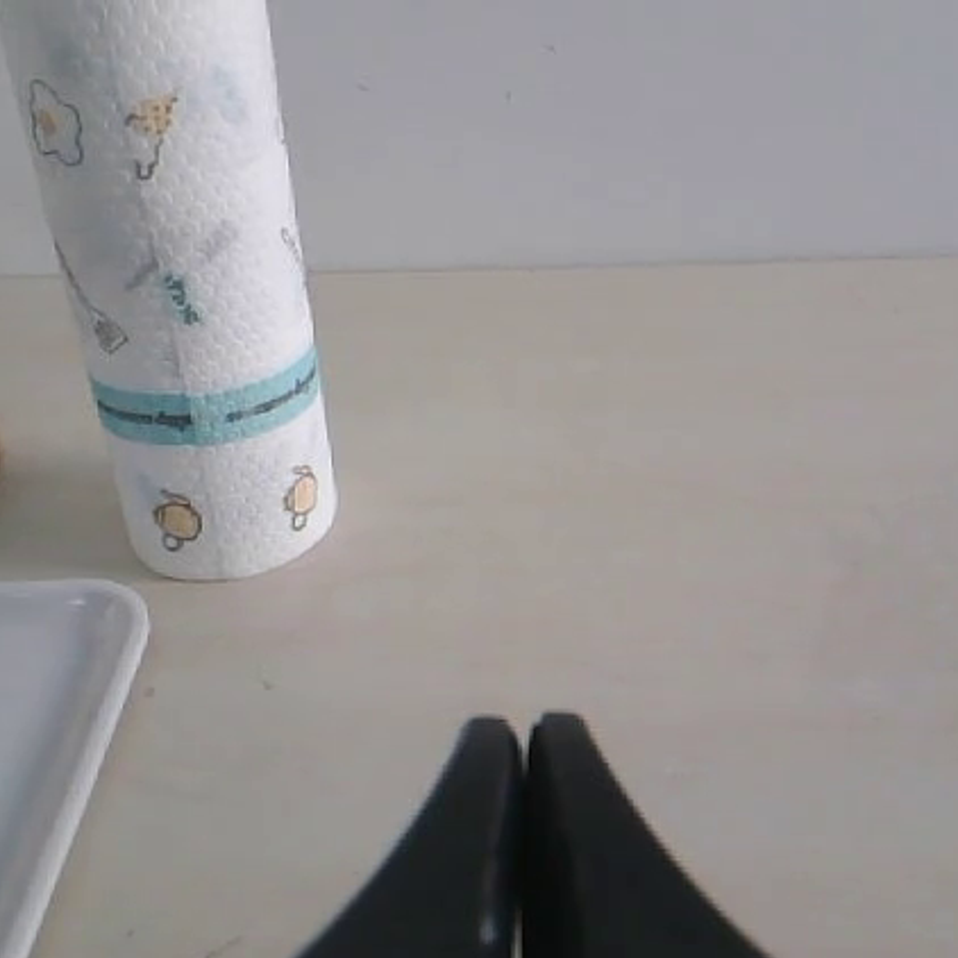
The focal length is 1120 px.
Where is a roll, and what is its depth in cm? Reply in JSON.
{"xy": [185, 273], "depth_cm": 36.2}
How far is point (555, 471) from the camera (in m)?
0.49
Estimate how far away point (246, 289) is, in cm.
37.4
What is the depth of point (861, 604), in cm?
40.9
